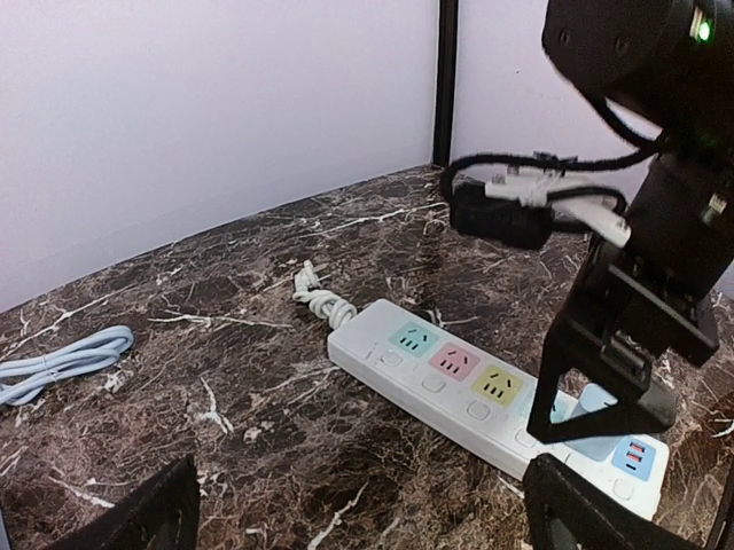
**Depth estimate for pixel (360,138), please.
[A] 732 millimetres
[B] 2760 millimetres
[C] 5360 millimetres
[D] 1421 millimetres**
A

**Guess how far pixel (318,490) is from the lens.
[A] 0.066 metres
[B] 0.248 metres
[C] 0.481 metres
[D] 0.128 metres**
B

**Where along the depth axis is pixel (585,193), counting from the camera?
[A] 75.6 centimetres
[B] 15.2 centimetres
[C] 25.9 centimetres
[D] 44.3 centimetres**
B

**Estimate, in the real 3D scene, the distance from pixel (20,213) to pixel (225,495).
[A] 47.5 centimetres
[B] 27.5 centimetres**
A

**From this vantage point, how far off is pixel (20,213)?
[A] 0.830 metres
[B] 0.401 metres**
B

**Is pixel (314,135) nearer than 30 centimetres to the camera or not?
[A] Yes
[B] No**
B

